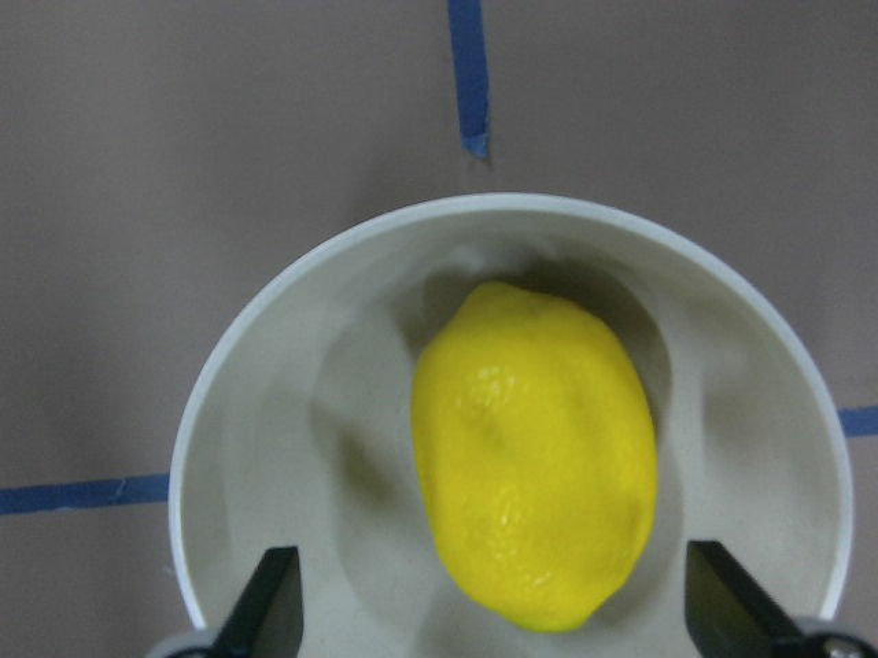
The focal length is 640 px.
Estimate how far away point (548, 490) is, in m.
0.147
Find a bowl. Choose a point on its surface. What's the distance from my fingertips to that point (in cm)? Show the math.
Where the fingertips would meet: pixel (488, 558), depth: about 16.0 cm
Bowl: pixel (294, 446), depth: about 18.4 cm
Forward = object depth - fingertip depth = 18.4 - 16.0 = 2.4 cm
Right of the fingertips: about -5.4 cm
Down from the fingertips: about -2.4 cm
Total distance = sqrt(forward^2 + right^2 + down^2) = sqrt(2.4^2 + (-5.4)^2 + (-2.4)^2) = 6.4 cm
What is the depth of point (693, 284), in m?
0.140
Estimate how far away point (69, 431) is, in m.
0.221
